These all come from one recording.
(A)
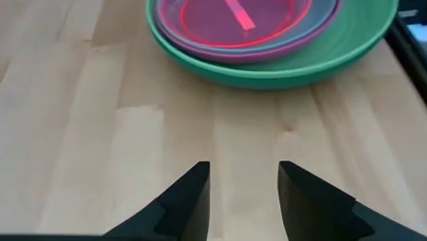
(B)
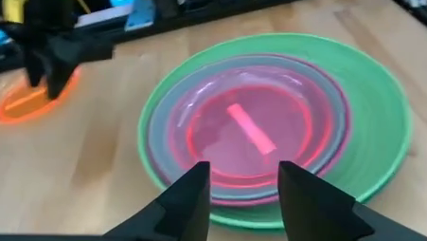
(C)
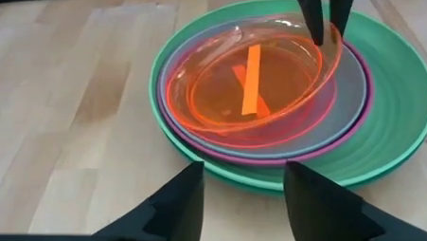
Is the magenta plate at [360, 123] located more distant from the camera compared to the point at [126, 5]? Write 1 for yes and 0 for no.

0

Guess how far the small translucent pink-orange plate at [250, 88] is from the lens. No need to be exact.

29 cm.

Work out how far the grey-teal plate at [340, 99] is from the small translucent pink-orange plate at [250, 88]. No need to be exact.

8 cm.

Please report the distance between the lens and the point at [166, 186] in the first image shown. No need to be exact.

25 cm.

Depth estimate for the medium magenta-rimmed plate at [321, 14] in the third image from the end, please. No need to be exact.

29 cm.

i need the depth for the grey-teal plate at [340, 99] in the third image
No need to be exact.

26 cm.

